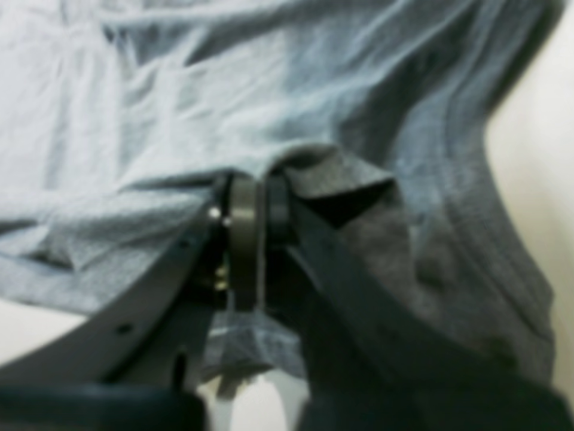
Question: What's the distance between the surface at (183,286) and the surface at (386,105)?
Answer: 0.154 m

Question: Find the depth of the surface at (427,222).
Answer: 0.152 m

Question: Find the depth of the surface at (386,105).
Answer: 0.181 m

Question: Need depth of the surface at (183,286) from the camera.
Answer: 0.068 m

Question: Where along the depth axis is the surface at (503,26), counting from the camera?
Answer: 0.174 m

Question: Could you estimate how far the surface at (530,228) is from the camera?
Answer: 0.155 m

